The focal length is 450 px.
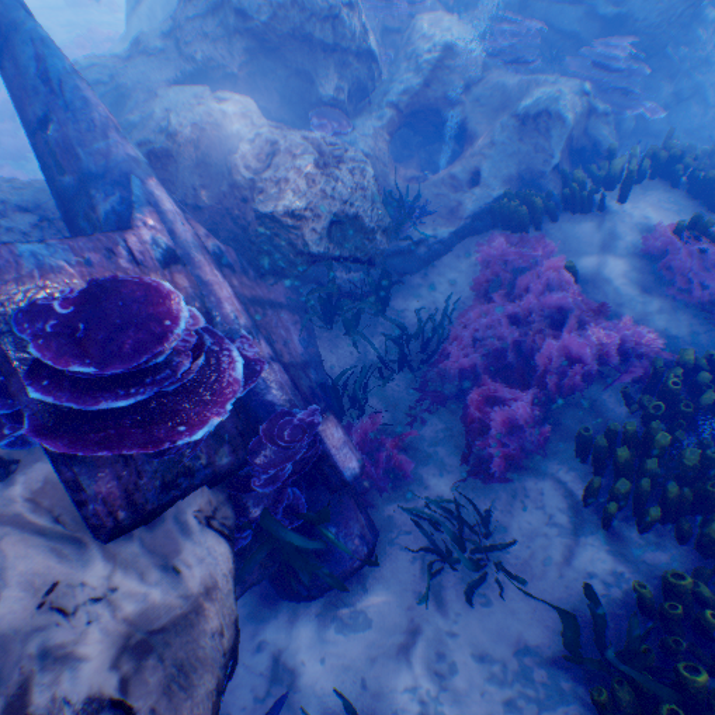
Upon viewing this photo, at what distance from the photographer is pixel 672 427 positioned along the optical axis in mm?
4983

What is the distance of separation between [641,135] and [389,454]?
35.5ft

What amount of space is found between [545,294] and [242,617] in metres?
5.80

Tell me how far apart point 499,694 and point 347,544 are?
6.61ft

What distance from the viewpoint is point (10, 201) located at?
6335 mm

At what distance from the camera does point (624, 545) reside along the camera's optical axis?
4.54 metres

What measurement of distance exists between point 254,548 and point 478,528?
8.41ft

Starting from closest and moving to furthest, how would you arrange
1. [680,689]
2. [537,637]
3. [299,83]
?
[680,689], [537,637], [299,83]

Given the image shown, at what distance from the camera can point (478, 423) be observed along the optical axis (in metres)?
6.01

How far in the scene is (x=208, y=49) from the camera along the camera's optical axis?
8.09 meters

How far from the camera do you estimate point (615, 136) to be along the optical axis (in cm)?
1079

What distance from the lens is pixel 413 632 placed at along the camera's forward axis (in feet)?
14.8

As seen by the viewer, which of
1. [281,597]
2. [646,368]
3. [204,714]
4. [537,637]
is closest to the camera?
[204,714]

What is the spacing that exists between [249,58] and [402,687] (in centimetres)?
963

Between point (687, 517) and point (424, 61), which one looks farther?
point (424, 61)

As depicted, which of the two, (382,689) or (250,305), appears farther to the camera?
(250,305)

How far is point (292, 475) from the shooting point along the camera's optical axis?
4.72 m

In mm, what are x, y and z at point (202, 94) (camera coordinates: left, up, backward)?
(2512, 4233, -7569)

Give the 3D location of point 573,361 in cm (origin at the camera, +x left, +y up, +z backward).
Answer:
(-281, -8, -586)

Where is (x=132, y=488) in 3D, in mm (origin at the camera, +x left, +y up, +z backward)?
(1861, -1091, -3643)

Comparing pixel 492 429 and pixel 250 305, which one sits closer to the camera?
pixel 492 429

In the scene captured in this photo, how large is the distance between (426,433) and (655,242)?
4.70m

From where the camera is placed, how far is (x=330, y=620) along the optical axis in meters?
4.87
